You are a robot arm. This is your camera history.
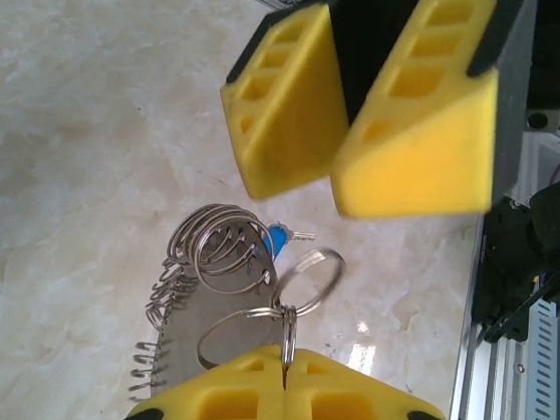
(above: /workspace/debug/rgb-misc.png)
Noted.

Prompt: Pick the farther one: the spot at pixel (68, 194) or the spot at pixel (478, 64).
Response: The spot at pixel (68, 194)

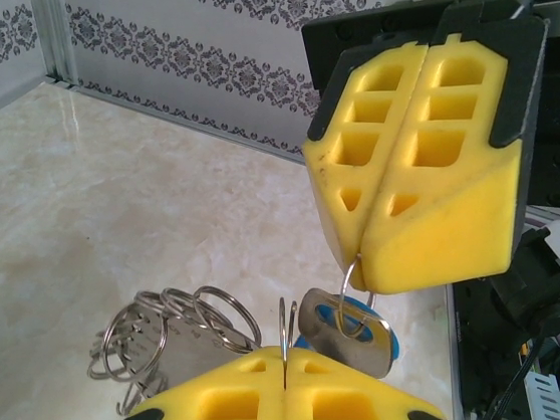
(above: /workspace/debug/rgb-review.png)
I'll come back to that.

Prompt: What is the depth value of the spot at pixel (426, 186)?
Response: About 82 millimetres

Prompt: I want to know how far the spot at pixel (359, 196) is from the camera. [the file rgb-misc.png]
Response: About 88 millimetres

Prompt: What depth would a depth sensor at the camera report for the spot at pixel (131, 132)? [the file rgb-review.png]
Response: About 633 millimetres

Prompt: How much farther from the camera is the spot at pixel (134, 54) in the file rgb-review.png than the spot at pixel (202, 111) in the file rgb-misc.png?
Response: 233 millimetres

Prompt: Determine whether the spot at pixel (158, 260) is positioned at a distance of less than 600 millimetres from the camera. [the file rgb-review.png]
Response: Yes

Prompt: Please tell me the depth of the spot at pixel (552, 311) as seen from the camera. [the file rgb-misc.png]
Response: About 492 millimetres

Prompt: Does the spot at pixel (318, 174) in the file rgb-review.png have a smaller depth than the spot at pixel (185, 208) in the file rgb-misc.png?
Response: Yes

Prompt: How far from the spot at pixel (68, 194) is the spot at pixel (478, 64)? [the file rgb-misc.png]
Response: About 396 millimetres

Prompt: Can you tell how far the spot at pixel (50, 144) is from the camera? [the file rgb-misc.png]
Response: About 407 millimetres

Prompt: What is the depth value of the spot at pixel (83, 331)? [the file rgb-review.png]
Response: About 384 millimetres

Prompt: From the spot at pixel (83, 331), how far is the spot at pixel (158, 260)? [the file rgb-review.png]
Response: About 111 millimetres

